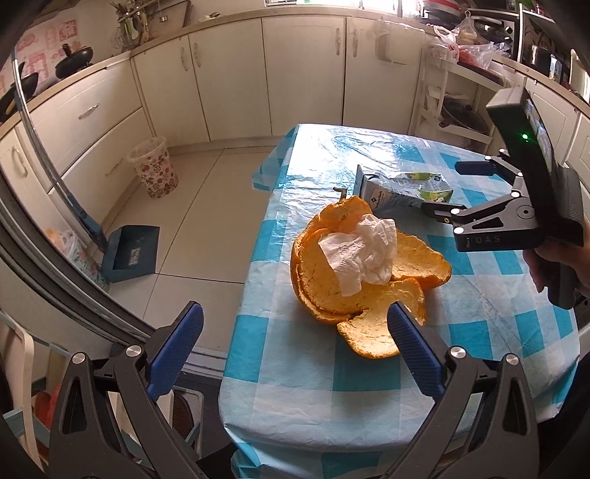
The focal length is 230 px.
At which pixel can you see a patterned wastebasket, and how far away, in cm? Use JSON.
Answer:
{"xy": [152, 171], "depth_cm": 88.2}

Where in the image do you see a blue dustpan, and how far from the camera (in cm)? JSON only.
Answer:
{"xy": [131, 254], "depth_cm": 76.3}

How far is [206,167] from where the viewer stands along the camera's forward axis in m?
1.134

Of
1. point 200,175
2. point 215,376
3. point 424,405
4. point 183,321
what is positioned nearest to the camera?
point 183,321

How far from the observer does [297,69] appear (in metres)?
0.840

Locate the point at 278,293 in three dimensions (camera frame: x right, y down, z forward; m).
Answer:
(-0.013, 0.048, 0.198)

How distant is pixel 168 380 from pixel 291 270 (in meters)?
0.115

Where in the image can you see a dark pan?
(72, 62)

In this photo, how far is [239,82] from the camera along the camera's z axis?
2.956ft

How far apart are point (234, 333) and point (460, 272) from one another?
242 millimetres

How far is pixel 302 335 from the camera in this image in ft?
0.568

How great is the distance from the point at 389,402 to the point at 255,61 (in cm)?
120.6

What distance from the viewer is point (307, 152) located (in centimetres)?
35.2

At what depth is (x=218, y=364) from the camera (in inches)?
21.31

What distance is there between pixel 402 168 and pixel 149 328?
602mm

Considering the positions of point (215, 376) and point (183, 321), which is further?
point (215, 376)

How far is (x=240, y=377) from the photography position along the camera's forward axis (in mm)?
150

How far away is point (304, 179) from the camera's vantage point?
0.306 meters

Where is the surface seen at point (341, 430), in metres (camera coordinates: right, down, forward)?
(0.035, 0.140, 0.120)

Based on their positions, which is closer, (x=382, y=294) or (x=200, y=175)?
(x=382, y=294)
